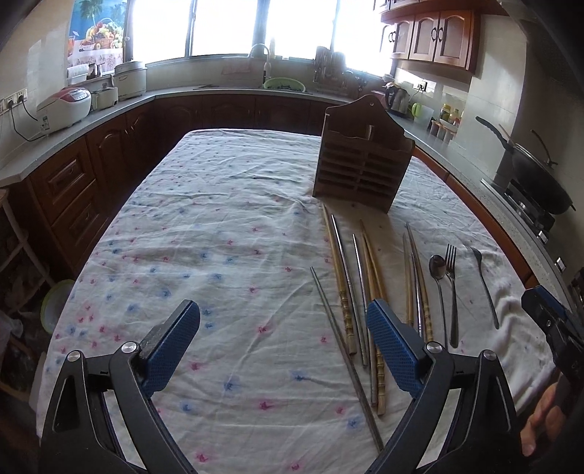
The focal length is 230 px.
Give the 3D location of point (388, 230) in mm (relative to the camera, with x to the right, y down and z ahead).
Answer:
(169, -13, 326)

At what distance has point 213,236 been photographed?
27.4 cm

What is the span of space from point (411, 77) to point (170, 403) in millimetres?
2334

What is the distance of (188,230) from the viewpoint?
0.901 feet

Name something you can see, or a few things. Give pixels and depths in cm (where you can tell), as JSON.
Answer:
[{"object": "cloth-covered table", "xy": [219, 233], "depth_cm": 27.8}, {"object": "spoon", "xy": [437, 276], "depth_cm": 26.0}, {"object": "large fork", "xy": [453, 292], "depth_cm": 24.2}, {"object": "small fork", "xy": [484, 281]}, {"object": "wooden utensil holder", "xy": [361, 160], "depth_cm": 31.8}]

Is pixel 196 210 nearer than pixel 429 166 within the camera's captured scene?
Yes

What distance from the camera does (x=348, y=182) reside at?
1.135 feet

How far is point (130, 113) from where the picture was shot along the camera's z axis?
92.7cm

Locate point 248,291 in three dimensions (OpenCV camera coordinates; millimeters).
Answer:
(-33, 53, 222)

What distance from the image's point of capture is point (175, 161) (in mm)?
427

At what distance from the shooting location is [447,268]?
0.278 m

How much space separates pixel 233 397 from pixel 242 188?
0.997 feet

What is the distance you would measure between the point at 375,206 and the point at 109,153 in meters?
1.199

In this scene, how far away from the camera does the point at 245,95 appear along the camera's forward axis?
120.2 centimetres

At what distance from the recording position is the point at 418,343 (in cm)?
7.0

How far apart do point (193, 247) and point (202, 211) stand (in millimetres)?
72

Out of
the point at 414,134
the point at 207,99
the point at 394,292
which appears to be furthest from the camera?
the point at 207,99

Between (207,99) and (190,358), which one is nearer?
(190,358)
